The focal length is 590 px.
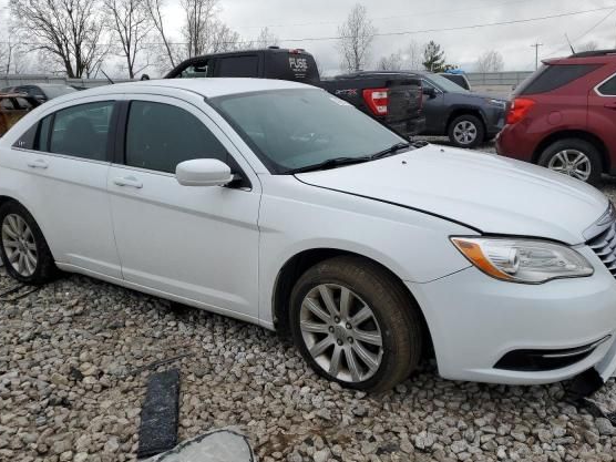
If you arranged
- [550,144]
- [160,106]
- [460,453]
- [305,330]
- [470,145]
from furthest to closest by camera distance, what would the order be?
[470,145]
[550,144]
[160,106]
[305,330]
[460,453]

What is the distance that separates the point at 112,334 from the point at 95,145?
1.26 meters

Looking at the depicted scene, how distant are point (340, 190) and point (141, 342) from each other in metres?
1.71

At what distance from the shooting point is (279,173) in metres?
3.12

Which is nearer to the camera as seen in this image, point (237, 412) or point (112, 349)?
point (237, 412)

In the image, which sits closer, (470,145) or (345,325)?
(345,325)

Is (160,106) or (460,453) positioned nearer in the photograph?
(460,453)

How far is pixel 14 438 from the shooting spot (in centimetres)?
278

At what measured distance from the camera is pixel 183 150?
137 inches

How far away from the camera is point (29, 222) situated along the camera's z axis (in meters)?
4.39

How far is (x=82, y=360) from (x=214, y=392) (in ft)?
3.09

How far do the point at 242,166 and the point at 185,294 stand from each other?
89cm

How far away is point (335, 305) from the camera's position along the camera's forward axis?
9.65 ft

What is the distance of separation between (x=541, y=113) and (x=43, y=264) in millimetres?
5915

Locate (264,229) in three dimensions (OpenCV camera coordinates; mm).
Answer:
(-229, -6, 3071)

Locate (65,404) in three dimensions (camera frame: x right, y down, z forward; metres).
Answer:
(-1.26, 0.91, 3.04)

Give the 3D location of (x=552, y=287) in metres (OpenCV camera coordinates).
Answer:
(1.04, 0.24, 2.51)

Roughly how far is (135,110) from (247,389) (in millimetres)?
1916

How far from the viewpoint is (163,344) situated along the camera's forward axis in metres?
3.66

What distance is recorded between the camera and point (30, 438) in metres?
2.77

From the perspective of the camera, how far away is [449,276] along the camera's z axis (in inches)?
100

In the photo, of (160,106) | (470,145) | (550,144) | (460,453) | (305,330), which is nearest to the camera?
(460,453)

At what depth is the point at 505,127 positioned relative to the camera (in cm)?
763
